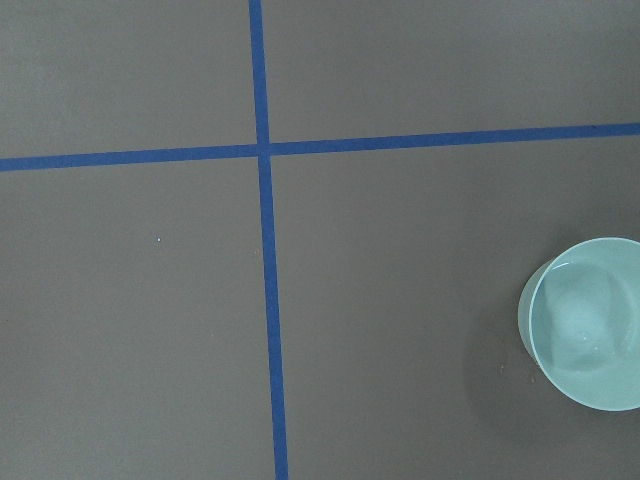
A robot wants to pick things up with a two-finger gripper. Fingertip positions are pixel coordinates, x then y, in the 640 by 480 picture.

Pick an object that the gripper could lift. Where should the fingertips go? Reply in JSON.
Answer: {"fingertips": [[501, 293], [540, 302]]}

